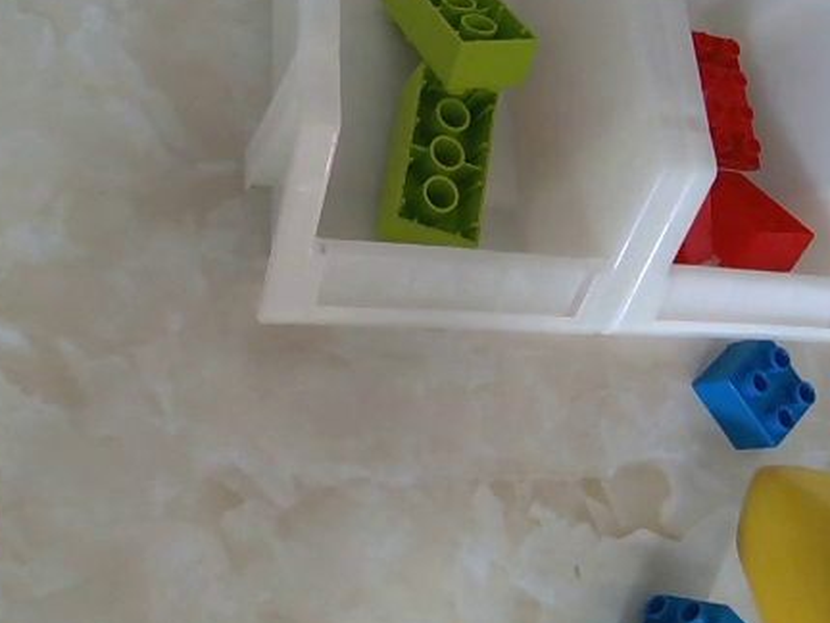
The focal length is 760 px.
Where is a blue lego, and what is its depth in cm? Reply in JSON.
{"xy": [752, 391], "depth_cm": 28.1}
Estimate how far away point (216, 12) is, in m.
0.282
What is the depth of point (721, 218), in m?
0.302
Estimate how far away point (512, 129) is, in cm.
30.7
